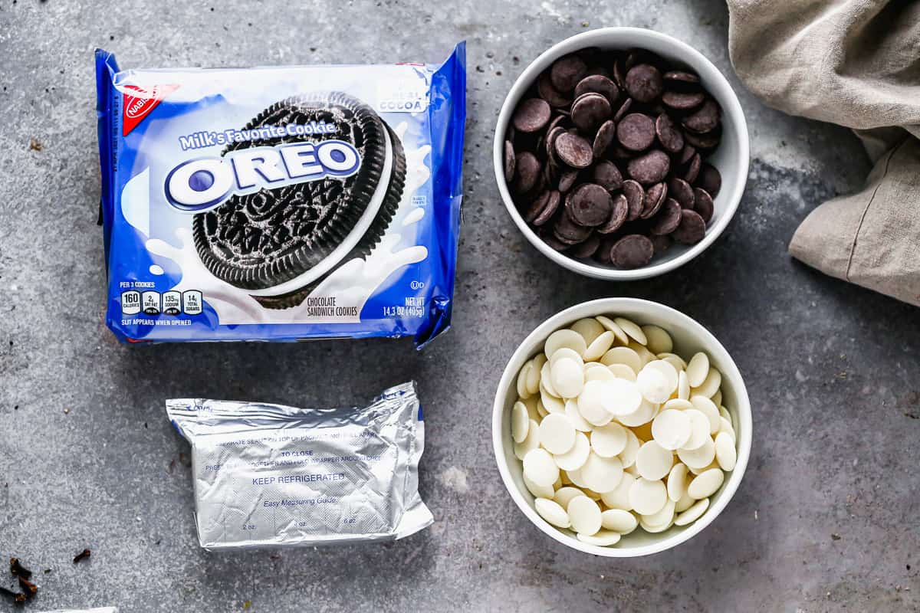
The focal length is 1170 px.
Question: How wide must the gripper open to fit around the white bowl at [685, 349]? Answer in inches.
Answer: The white bowl at [685, 349]: about 5 in.

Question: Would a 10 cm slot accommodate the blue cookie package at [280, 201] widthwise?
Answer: no

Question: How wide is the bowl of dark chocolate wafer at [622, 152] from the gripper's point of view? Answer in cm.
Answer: Just about 14 cm.

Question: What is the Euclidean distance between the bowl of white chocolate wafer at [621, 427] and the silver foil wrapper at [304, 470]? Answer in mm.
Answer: It comes to 179 mm.

